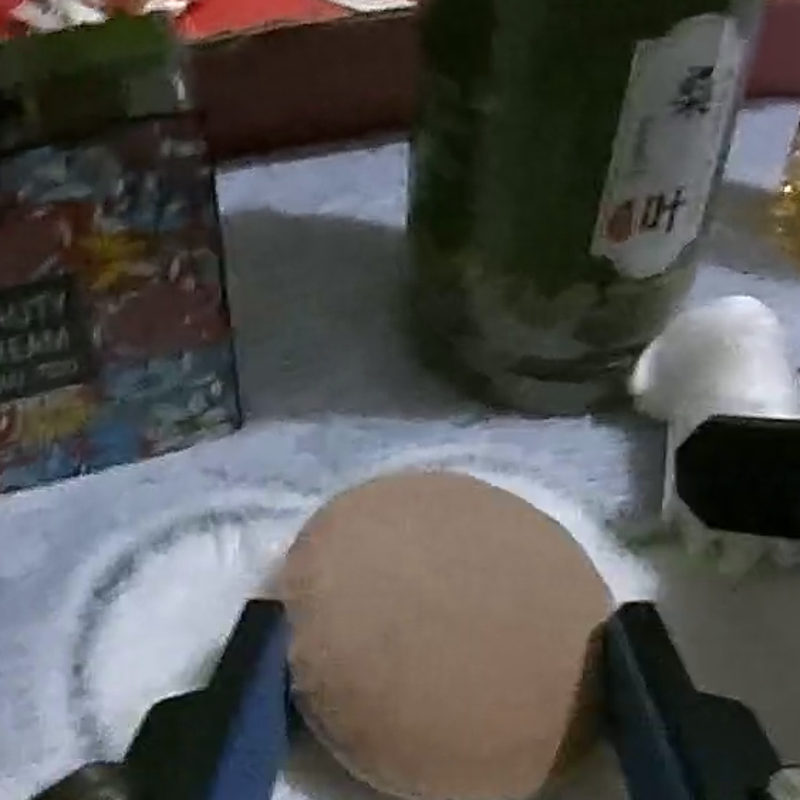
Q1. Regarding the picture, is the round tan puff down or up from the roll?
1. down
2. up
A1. 1

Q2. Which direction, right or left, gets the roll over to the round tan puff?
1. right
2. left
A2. 2

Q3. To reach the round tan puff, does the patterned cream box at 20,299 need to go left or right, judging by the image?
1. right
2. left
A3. 1

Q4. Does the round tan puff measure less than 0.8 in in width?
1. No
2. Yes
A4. 1

